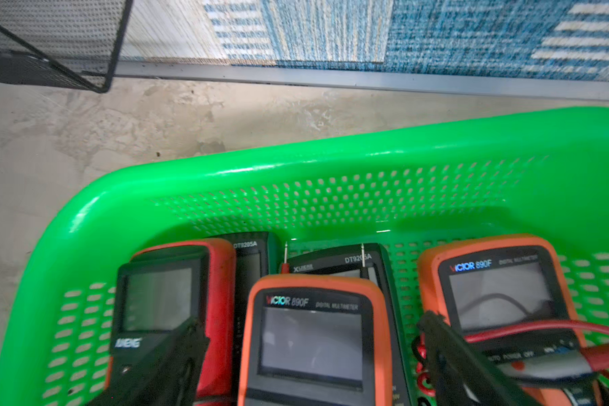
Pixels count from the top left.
The gripper-frame move from the fingertips to the basket seen at column 543, row 174 is 13.6 centimetres right, 4.1 centimetres up and 6.6 centimetres forward.
The sideways correction needed to align the end effector with the red-and-black multimeter seen at column 175, row 282 is 9.1 centimetres left.
The scene depth at the red-and-black multimeter seen at column 175, row 282 is 15.0 centimetres.
The side-to-side move that centers the gripper on the orange multimeter seen at column 491, row 282 is 11.1 centimetres right.
In the pointing direction, the distance still to close between the jaws and the orange multimeter seen at column 491, row 282 is 4.4 centimetres.
